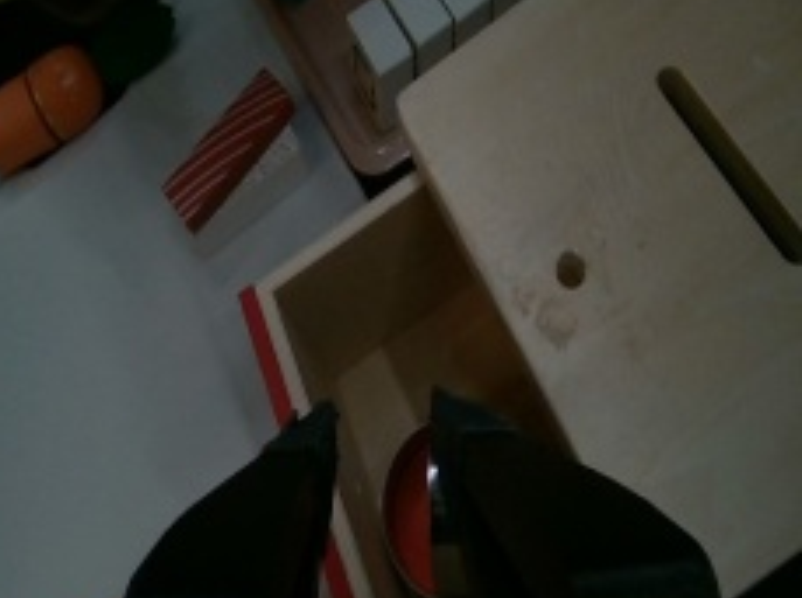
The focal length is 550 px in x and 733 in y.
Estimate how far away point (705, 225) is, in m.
0.163
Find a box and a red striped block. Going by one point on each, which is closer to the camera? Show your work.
Box: at (386, 309), depth ≈ 25.3 cm
Red striped block: at (264, 106), depth ≈ 30.4 cm
Depths: 25.3 < 30.4
Answer: box
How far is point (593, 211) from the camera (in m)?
0.171
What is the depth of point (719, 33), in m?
0.180
